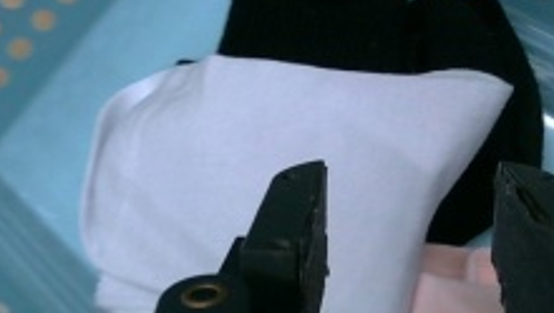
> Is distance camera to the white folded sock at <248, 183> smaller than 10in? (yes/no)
Yes.
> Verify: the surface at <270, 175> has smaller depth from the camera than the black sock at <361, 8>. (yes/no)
Yes.
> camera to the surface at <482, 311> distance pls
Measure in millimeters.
134mm.
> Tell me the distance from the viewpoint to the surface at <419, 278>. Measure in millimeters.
144mm.
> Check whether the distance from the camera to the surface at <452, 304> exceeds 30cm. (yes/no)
No.
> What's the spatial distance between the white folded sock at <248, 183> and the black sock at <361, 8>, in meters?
0.074m.
